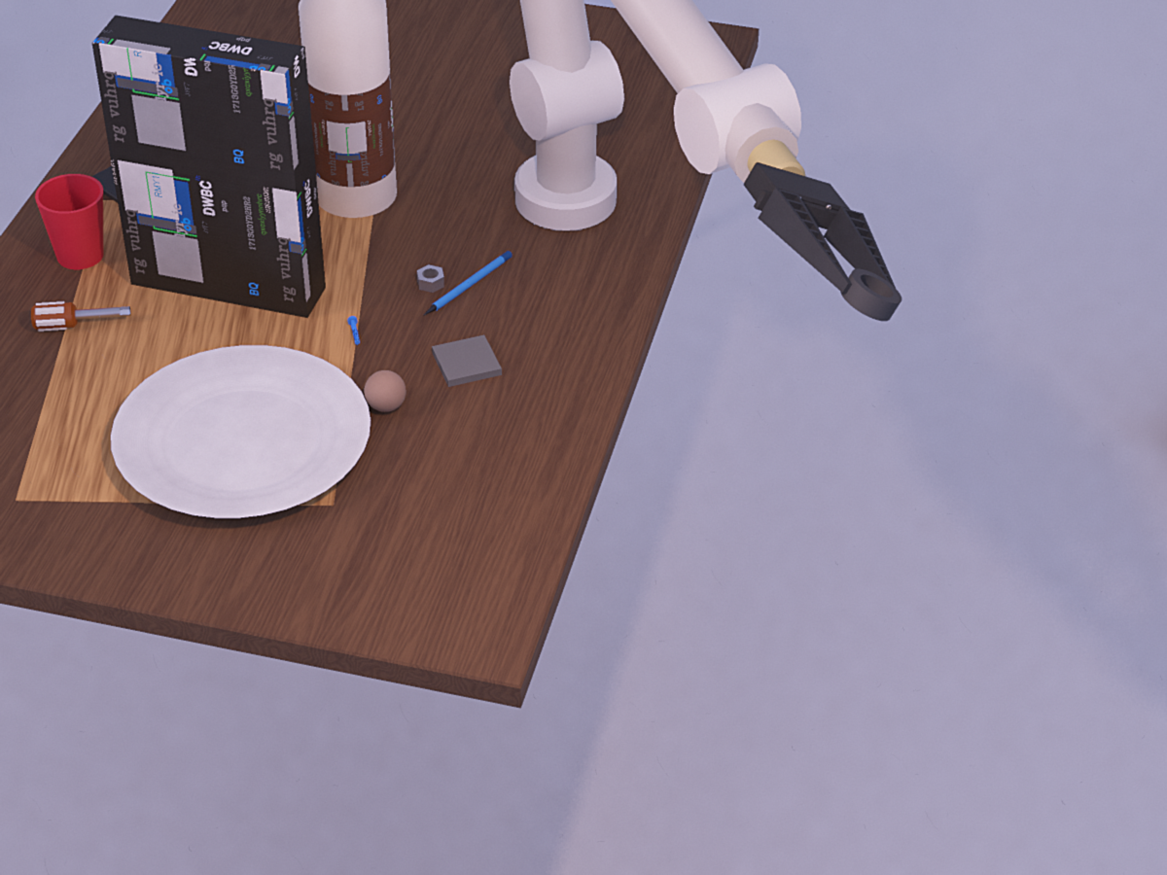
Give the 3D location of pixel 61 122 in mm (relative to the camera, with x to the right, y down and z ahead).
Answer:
(-909, -548, 3812)

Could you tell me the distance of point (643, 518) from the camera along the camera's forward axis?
3.101 metres

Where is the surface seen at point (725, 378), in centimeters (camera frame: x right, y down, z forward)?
(21.7, -8.9, 332.8)

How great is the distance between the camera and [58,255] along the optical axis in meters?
2.252

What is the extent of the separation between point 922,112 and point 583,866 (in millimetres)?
1741

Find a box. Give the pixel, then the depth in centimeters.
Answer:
[213, 163], 210.4 centimeters

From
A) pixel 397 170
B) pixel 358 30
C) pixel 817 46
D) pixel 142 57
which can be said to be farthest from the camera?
pixel 817 46

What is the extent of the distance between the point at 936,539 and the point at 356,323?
1169 mm

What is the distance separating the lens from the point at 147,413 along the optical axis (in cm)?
207.8

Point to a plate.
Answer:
(240, 431)

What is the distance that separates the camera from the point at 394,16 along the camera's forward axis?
8.636ft

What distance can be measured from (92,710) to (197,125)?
1.027 meters

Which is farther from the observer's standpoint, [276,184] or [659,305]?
[659,305]

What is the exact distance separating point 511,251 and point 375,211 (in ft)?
0.520

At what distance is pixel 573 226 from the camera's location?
2311 mm

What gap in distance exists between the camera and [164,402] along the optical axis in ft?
6.863

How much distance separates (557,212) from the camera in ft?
7.542

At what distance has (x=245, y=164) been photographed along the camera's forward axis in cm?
209.4

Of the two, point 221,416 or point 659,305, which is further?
point 659,305
